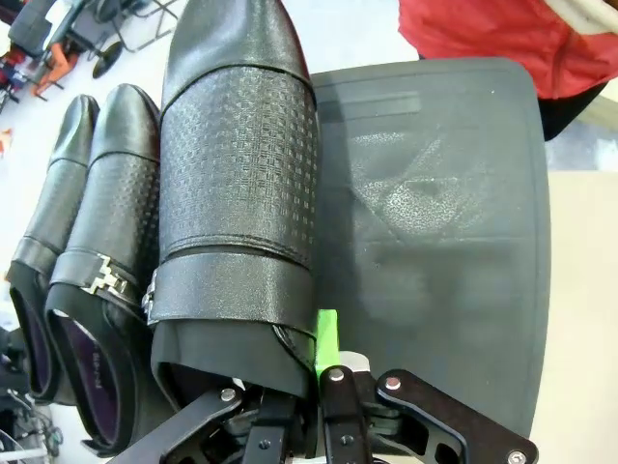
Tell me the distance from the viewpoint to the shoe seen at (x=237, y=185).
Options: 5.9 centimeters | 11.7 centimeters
11.7 centimeters
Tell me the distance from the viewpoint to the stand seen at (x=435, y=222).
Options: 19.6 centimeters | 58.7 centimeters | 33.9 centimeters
19.6 centimeters
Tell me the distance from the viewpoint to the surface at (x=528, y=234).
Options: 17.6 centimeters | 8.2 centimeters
17.6 centimeters
